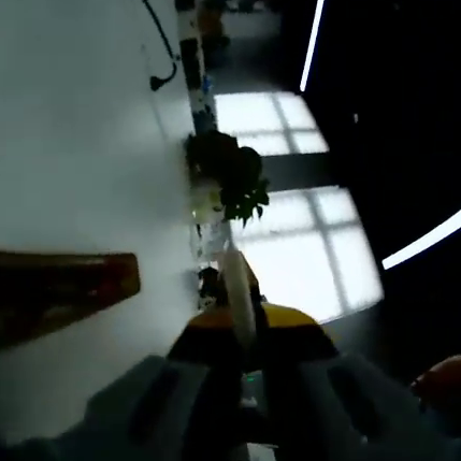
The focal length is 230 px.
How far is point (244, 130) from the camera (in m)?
3.494
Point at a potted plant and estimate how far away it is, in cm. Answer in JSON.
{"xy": [215, 154], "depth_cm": 102.3}
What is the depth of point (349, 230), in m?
2.801
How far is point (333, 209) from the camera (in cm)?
294.2
